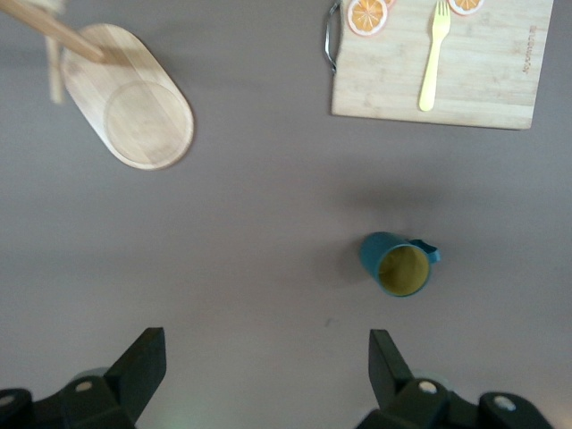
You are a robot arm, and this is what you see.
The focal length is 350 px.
Question: What's the camera depth reading for the point at column 519, row 78?
Answer: 54.6 cm.

Question: What's the camera depth reading for the point at column 223, row 391?
Answer: 61.7 cm.

Question: What's the camera depth reading for the point at column 475, row 206?
Answer: 59.6 cm.

